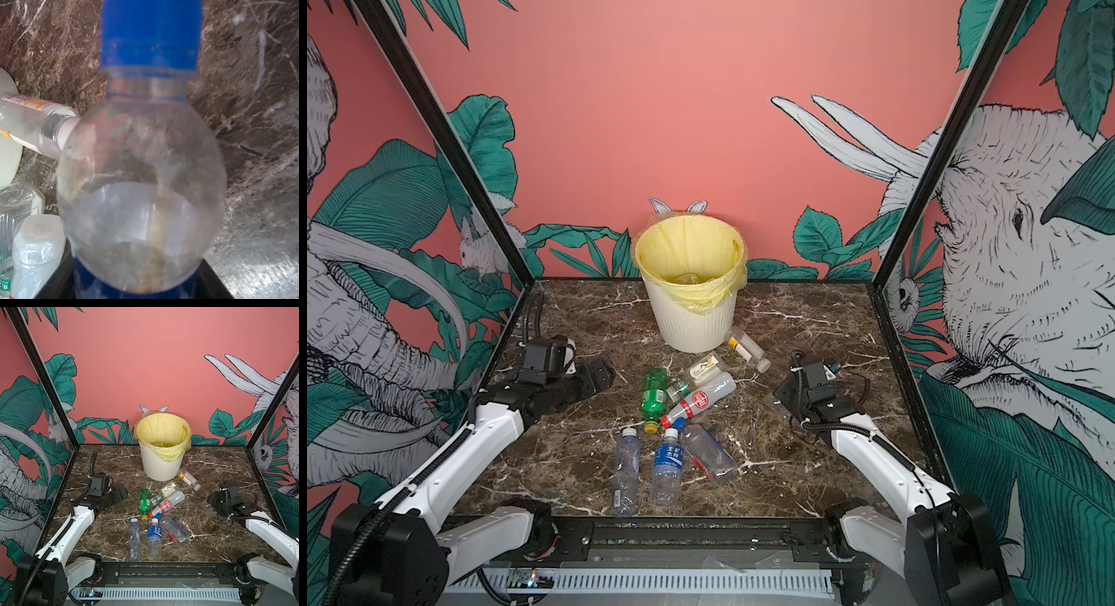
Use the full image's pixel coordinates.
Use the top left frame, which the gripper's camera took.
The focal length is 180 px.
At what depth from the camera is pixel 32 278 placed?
0.18 meters

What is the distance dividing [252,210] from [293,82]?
92mm

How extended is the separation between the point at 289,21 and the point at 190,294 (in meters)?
0.17

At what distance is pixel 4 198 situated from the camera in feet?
0.67

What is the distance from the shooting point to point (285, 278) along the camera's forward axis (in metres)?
0.14

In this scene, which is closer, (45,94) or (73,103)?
(73,103)

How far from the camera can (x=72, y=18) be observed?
0.754 feet

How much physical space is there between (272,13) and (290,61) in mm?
37

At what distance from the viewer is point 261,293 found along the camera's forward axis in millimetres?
146

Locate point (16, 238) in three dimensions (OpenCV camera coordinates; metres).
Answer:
(-0.143, 0.089, 0.179)

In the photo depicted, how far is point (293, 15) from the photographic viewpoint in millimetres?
141

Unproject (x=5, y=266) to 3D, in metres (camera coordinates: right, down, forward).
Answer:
(-0.177, 0.134, 0.203)

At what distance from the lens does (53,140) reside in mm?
172

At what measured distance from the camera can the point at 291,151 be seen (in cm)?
14.0

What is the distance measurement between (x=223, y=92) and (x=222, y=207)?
0.09 m

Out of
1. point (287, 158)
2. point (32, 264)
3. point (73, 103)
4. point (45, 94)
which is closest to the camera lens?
point (287, 158)

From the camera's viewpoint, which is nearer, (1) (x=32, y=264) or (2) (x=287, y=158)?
(2) (x=287, y=158)
